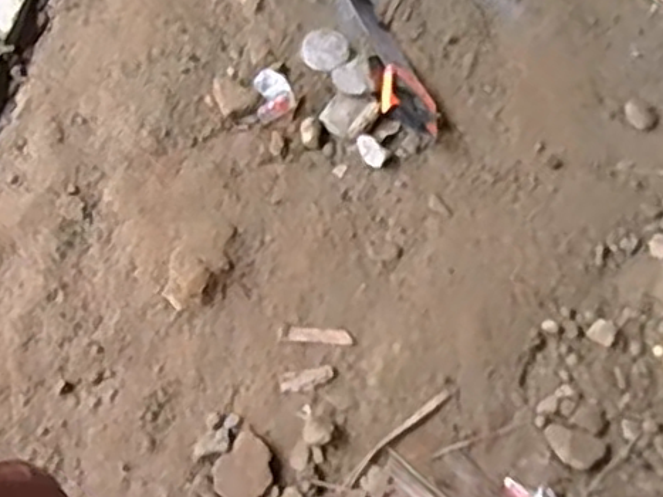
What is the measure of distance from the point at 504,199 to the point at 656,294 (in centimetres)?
31.0

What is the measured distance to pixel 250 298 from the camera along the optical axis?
1.471 m

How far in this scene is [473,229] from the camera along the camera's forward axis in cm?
156.8

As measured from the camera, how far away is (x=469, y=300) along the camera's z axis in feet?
4.941

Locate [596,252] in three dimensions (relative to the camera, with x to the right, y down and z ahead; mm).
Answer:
(478, 3, 1574)

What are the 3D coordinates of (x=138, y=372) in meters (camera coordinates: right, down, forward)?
(-0.326, 0.207, 1.428)

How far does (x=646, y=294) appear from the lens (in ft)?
5.101

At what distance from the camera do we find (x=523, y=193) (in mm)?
1605

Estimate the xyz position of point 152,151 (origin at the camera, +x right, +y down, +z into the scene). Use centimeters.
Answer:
(-33.8, -18.4, 157.2)

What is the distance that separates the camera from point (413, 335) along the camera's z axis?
4.850ft

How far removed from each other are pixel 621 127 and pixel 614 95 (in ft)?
0.238

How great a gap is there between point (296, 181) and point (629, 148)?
64.3cm

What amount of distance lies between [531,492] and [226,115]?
846 millimetres

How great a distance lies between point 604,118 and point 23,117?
1.124 meters

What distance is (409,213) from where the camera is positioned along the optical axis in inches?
61.98

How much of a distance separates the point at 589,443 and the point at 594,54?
2.561ft

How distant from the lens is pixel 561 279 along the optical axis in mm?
1545

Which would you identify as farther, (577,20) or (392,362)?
(577,20)

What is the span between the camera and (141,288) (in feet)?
4.804
